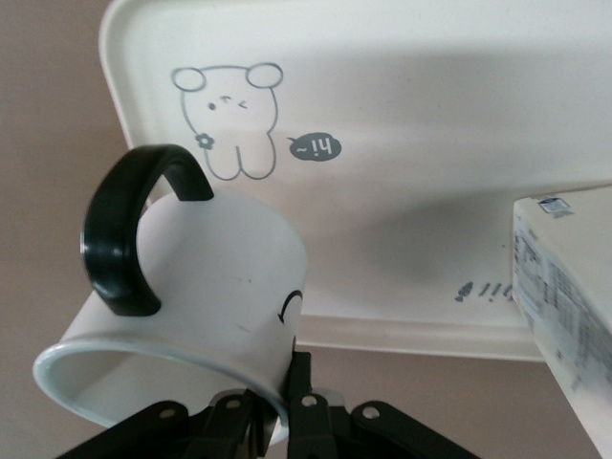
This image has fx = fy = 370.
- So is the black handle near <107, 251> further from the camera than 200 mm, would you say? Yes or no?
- no
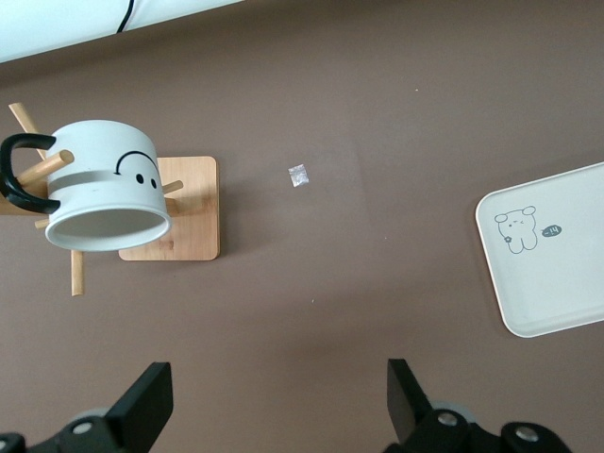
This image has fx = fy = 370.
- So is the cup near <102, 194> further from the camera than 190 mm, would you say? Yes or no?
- yes
